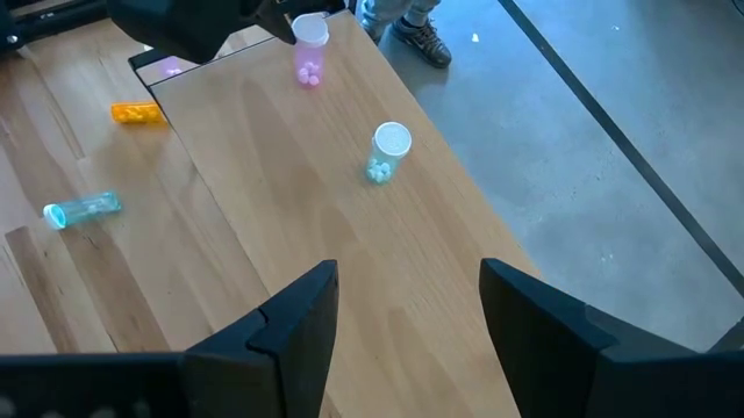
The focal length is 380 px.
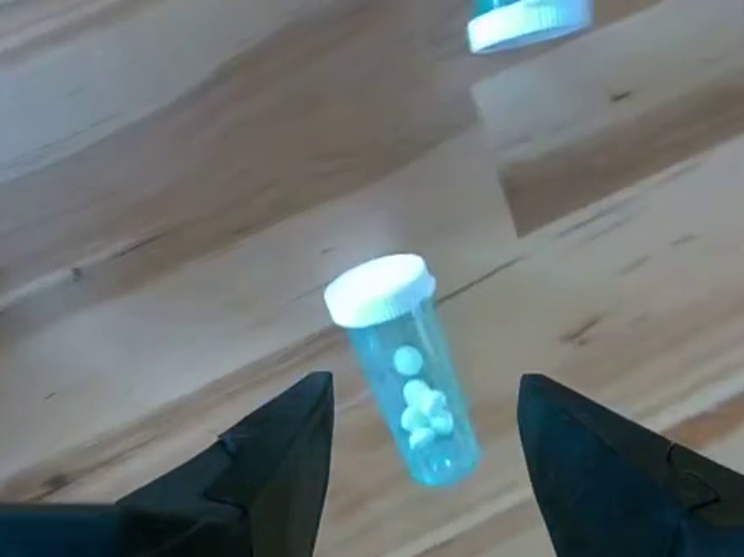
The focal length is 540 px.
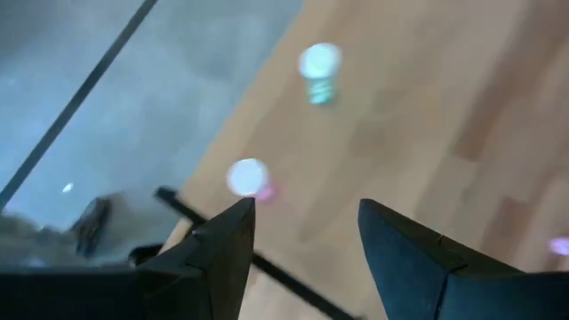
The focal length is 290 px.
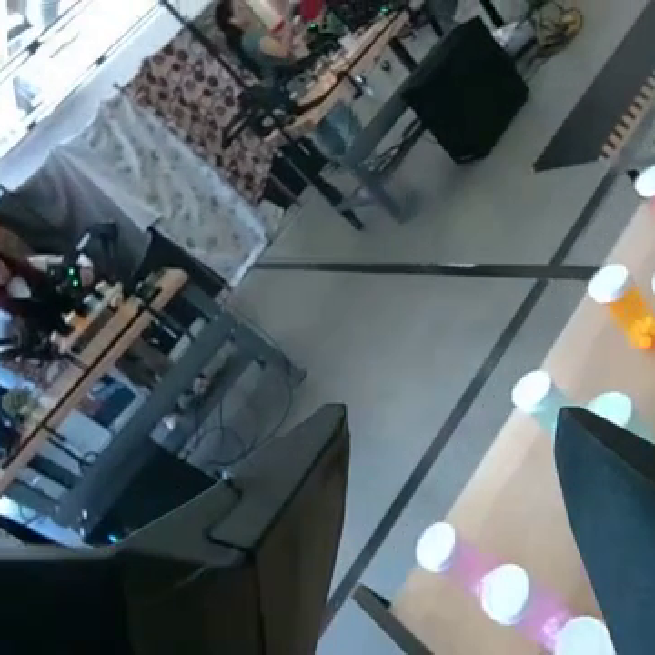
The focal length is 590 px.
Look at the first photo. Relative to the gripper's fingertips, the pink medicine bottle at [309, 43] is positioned 2.5 in to the left, 2.9 in up and 8.6 in forward.
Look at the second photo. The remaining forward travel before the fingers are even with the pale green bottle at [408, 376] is 1.6 in.
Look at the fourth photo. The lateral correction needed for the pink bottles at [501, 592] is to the right.
